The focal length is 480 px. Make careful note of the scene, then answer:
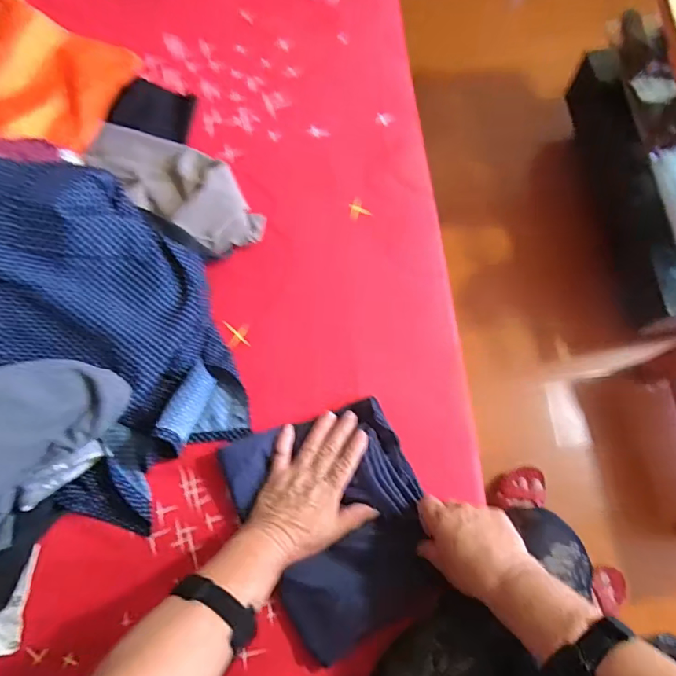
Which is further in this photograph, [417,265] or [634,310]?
[634,310]

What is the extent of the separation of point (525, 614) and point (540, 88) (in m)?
1.26

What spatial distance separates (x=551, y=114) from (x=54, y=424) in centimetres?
126.6

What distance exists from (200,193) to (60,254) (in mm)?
174

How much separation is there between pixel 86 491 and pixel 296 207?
1.364ft

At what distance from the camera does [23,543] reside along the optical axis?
1.696 feet

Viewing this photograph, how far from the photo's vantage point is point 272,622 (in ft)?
1.58

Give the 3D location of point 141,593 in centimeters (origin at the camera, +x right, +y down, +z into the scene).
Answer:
(-21.3, 28.4, 51.4)

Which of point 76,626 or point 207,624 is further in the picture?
point 76,626

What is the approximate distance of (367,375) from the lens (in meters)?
0.56

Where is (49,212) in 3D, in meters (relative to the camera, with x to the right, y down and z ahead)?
(-0.275, -0.115, 0.506)

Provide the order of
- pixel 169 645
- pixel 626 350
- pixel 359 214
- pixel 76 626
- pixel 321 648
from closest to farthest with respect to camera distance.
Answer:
1. pixel 169 645
2. pixel 321 648
3. pixel 76 626
4. pixel 359 214
5. pixel 626 350

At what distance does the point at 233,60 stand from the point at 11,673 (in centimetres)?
79.3

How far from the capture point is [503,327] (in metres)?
1.07

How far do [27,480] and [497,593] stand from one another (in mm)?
469

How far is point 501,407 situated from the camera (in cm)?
106.8

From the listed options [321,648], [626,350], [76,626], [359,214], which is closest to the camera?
[321,648]

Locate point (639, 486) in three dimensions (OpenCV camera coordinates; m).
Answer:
(0.680, 0.338, 1.000)

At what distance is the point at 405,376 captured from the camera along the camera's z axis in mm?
551

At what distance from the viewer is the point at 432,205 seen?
63.3cm

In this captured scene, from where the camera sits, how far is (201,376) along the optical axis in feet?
1.81

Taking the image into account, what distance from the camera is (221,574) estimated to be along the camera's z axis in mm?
419

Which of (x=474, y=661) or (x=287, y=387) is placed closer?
(x=474, y=661)
